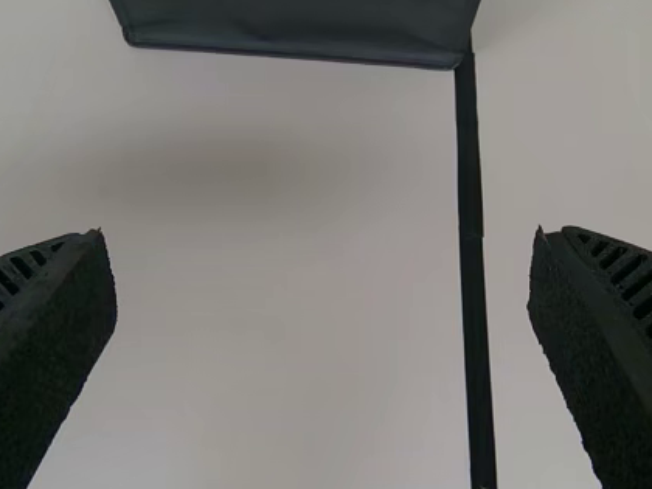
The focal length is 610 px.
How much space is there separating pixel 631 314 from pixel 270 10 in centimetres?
45.5

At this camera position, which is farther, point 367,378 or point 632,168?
point 632,168

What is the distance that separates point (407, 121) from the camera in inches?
19.65

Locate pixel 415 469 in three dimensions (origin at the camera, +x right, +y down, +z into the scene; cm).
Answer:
(5.8, 14.6, 40.1)

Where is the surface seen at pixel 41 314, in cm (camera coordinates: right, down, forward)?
(-4.1, 1.0, 9.1)

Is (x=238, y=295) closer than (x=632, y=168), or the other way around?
(x=238, y=295)

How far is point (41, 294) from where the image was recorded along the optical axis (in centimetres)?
9.5

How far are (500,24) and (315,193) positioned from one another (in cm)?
24.2

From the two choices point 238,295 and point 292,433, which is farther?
point 238,295

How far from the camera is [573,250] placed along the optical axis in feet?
0.333

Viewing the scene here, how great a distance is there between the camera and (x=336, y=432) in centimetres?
41.0

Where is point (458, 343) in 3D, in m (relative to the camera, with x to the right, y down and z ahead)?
(0.094, 0.070, 0.431)

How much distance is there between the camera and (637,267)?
3.75 inches

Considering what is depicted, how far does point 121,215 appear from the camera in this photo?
46.7cm

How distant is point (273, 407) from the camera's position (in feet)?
1.363

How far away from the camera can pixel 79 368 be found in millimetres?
105

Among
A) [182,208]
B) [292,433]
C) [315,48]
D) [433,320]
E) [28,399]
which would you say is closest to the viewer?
[28,399]

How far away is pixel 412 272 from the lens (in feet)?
1.477

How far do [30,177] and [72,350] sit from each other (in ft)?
1.395

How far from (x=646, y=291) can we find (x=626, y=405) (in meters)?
0.021

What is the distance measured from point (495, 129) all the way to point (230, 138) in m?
0.218

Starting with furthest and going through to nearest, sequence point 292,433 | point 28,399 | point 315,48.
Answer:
point 315,48 → point 292,433 → point 28,399

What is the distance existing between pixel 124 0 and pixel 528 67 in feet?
1.127
